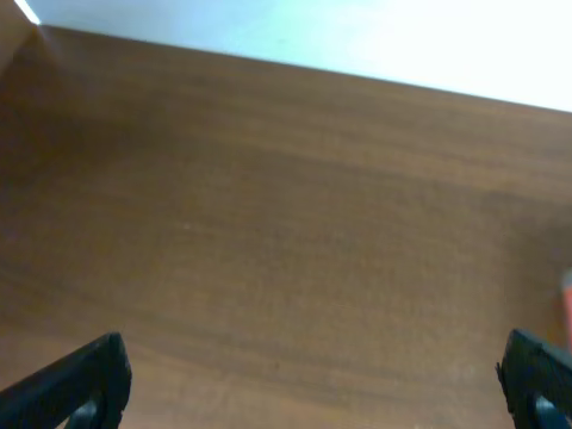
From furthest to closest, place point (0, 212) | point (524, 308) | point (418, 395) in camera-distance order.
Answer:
point (0, 212)
point (524, 308)
point (418, 395)

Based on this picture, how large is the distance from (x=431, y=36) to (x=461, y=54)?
0.05m

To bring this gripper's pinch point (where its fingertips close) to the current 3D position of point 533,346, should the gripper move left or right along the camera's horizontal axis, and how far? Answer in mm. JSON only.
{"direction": "right", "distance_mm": 46}

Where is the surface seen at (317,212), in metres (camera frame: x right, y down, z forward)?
(0.040, -0.002, 0.477)

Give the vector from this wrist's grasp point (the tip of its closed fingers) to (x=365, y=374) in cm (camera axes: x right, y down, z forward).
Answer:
(7.5, 13.2, 29.9)

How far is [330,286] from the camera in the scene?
0.44 m

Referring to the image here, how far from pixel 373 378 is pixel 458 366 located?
0.09m

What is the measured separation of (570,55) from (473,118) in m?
0.13

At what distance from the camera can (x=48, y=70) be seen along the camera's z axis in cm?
61.5

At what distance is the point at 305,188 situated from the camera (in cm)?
49.2

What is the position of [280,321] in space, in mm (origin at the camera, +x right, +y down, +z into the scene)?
(-5, 117, 425)

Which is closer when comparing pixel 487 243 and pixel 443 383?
pixel 443 383

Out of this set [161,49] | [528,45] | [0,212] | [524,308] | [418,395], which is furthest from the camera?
[161,49]

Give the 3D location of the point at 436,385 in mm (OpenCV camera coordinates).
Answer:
(155, 176, 382)

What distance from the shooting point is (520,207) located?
17.99 inches

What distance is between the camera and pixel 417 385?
384 millimetres

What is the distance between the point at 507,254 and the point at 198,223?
372 mm

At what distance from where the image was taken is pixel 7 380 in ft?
1.39

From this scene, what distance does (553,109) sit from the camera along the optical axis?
51.5 centimetres

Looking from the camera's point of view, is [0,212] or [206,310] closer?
[206,310]

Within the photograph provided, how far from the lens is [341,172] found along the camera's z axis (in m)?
0.50

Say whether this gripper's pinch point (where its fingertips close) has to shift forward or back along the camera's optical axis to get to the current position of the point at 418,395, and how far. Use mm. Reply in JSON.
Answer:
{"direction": "forward", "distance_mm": 285}

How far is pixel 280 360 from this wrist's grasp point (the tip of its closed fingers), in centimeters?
33.4

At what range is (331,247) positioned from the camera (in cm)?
45.6

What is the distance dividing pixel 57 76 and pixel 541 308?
726 mm

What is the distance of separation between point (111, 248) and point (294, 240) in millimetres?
219
